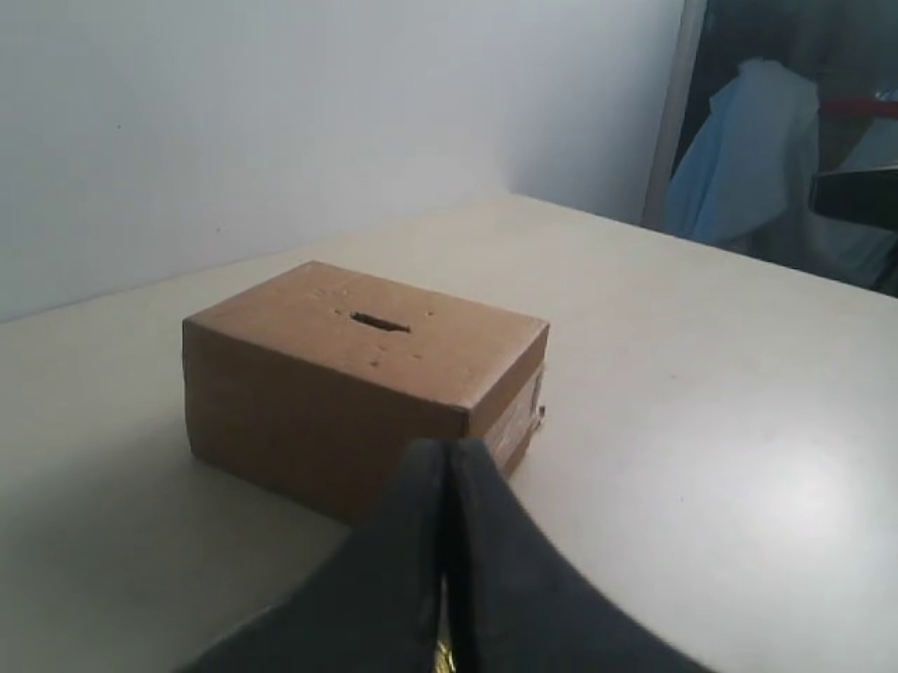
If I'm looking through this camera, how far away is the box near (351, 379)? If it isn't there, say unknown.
0.372 m

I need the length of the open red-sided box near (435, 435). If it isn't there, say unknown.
unknown

